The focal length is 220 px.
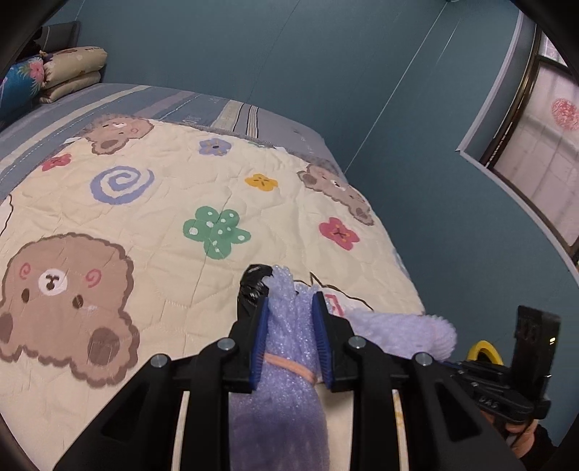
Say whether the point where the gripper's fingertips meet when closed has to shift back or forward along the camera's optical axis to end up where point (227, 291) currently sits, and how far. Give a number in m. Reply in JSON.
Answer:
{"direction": "forward", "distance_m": 0.116}

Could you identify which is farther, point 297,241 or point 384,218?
point 384,218

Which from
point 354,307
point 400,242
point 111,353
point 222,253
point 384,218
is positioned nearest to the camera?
point 111,353

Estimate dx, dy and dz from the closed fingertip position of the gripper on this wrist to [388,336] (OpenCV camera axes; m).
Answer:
(0.087, 0.044, 0.040)

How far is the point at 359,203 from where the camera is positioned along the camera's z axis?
0.545 m

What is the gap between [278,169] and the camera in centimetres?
48.3

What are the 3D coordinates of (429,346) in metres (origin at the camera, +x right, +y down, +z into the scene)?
(0.133, 0.095, 0.165)

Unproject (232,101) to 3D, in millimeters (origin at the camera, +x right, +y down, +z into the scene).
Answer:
(-352, -900, 1140)

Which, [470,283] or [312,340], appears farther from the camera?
[470,283]

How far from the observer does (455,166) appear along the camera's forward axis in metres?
0.701

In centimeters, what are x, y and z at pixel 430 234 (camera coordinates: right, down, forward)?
(59.2, -4.8, 79.4)

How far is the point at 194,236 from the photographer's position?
278 millimetres

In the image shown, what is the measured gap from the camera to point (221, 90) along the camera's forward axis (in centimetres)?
114.7

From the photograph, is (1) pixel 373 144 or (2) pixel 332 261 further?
(1) pixel 373 144

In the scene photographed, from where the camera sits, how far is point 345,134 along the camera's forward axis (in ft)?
4.653

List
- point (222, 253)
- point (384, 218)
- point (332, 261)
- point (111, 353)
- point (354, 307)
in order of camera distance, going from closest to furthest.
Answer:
1. point (111, 353)
2. point (222, 253)
3. point (354, 307)
4. point (332, 261)
5. point (384, 218)

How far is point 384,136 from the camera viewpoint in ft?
4.042

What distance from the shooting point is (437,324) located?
0.605 ft

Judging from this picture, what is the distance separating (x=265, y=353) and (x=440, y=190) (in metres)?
0.994

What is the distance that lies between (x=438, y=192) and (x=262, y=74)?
48.09 inches

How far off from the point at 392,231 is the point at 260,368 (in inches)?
43.21

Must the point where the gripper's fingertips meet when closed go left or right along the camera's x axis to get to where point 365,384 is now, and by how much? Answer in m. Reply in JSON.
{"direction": "right", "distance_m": 0.024}

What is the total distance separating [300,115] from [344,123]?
12.45 inches

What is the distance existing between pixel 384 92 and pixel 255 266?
5.250 ft

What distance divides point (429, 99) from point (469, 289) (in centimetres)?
102.5

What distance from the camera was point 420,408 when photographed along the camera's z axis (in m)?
0.047

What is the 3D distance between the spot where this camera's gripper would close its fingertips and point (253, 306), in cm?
10.4
